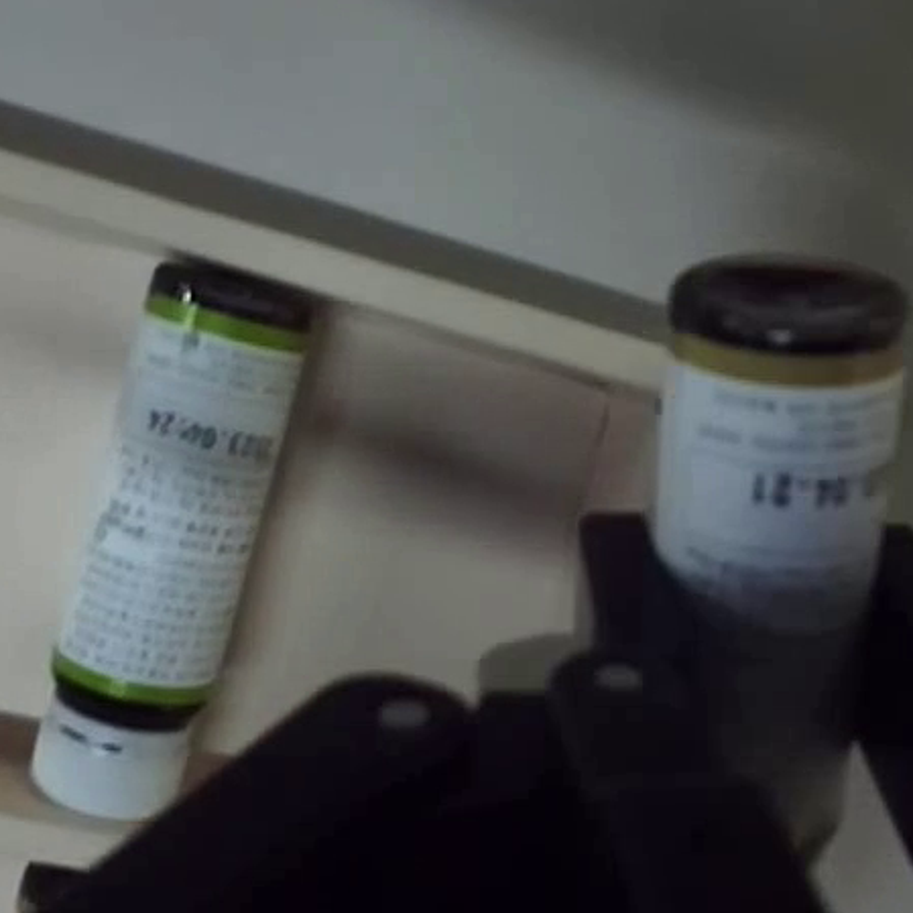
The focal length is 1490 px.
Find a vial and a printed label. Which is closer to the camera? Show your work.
Vial: at (222, 332), depth ~ 20.3 cm
Printed label: at (773, 450), depth ~ 14.9 cm
Depths: 14.9 < 20.3
Answer: printed label
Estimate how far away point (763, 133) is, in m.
0.246
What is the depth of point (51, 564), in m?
0.225
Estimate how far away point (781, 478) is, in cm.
15.0
